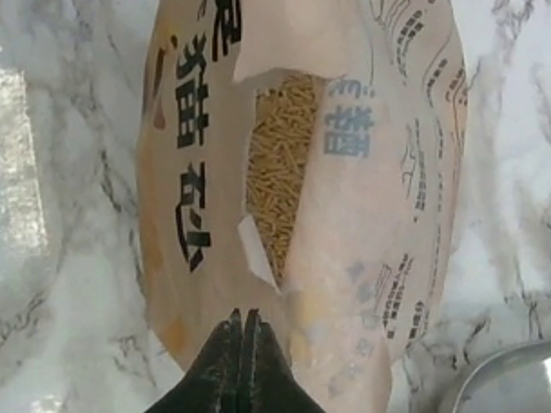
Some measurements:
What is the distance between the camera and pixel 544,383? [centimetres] Depth: 35.3 centimetres.
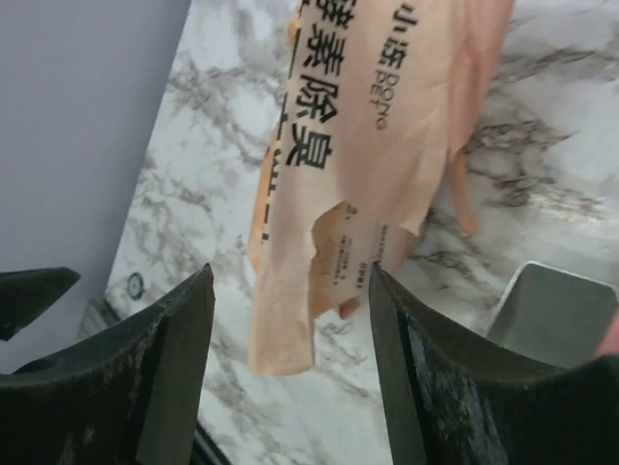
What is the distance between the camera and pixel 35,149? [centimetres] Depth: 57.7 centimetres.
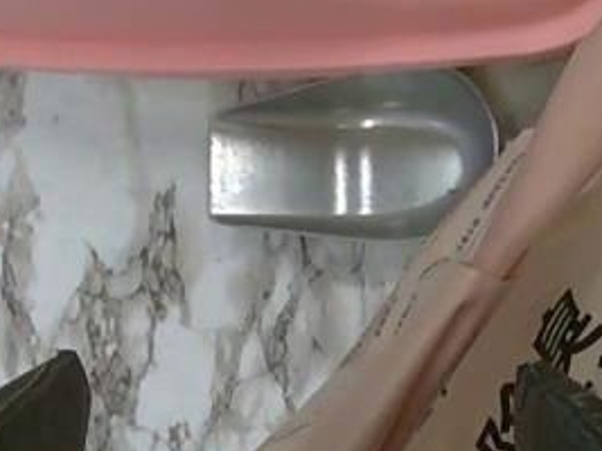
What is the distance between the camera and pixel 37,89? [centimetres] Depth: 49.9 centimetres.
